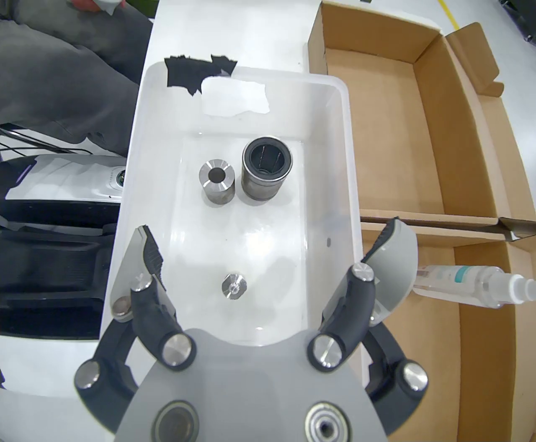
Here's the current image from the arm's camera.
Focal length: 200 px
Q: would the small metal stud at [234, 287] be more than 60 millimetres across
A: No.
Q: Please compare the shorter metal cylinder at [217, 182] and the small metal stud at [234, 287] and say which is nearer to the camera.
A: The small metal stud.
